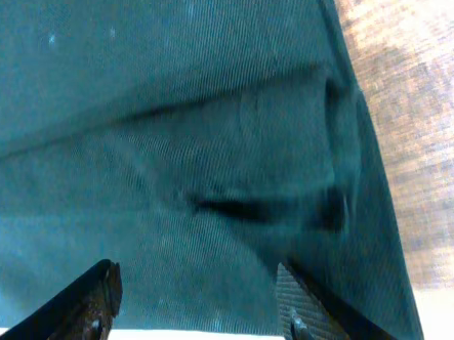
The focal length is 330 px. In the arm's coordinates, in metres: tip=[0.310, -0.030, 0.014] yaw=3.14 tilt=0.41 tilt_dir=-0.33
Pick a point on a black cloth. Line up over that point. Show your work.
Black cloth: pixel (123, 120)
Spot straight below the gripper: (226, 233)
Error right in the picture ≈ -0.042 m
Error up in the picture ≈ 0.037 m
Picture right, in the arm's axes = (cos(yaw), sin(yaw)) = (cos(3.14), sin(3.14)) = (-1.000, 0.002)
Picture up, in the arm's axes = (-sin(yaw), cos(yaw)) = (-0.002, -1.000)
Move = error right · picture right + error up · picture up = -0.042 · (-1.000, 0.002) + 0.037 · (-0.002, -1.000) = (0.042, -0.037) m
New position = tip + move = (0.310, -0.030) + (0.042, -0.037) = (0.352, -0.067) m
Distance to move = √(0.042² + (-0.037)²) = 0.056 m
Already lined up (within 0.02 m)? 0.056 ≥ 0.02, so no
